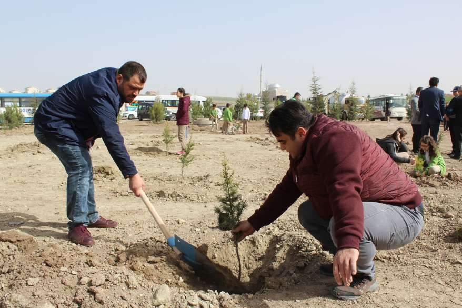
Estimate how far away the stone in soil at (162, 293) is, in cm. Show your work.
Edge pixels: (162, 284), (162, 305)
Actual size ~ 14.0 cm
Size in pixels = 305 - 284 = 21 px
Focal length ~ 400 px
Distance = focal length * actual size / size in pixels = 400 * 14.0 / 21 = 266.7 cm
